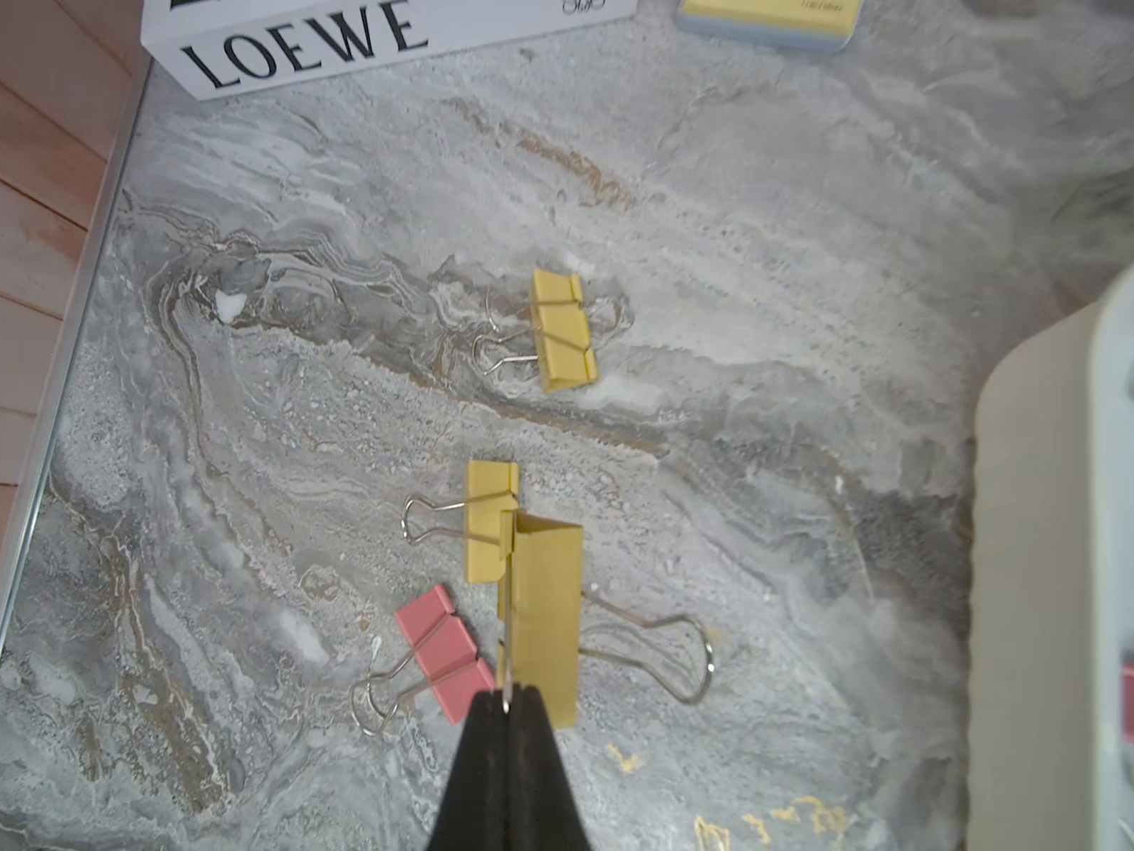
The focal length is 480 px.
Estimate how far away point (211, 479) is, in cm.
25.7
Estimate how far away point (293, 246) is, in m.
0.267
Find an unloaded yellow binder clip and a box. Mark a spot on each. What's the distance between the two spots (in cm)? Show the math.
Unloaded yellow binder clip: at (567, 362), depth ~ 21.4 cm
Box: at (231, 45), depth ~ 25.9 cm
Offset in the image plane ~ 24.4 cm
Depth offset = 25.9 - 21.4 = 4.5 cm
Straight-line distance = sqrt(offset in the image plane**2 + depth offset**2) = sqrt(24.4**2 + 4.5**2) = 24.8 cm
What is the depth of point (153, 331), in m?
0.279
